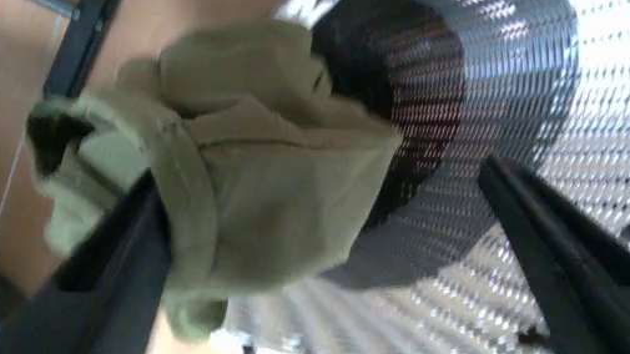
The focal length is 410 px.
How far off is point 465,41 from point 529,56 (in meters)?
0.089

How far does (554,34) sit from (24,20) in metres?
0.676

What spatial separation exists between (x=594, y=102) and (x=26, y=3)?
0.716 metres

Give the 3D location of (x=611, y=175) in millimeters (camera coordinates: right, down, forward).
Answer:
(306, -2, 420)

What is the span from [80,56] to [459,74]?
53.6cm

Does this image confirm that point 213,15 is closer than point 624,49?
No

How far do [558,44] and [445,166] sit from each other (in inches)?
8.13

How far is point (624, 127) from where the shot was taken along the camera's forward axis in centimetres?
44.3

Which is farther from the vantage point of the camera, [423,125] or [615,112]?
[423,125]

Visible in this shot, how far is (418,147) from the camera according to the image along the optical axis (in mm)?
639

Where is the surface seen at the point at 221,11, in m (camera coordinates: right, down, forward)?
(-0.144, -0.254, 0.626)

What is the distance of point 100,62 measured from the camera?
56.5cm

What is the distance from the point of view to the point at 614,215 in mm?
383

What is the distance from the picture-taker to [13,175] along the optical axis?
54.3cm

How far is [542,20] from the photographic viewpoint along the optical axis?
1.666 ft

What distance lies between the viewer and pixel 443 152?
24.18 inches

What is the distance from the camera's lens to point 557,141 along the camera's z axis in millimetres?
498

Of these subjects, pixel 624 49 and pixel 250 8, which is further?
pixel 250 8

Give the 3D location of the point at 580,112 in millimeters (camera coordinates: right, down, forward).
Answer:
(319, -77, 489)

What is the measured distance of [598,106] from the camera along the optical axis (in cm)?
47.6

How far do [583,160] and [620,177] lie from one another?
0.052 meters
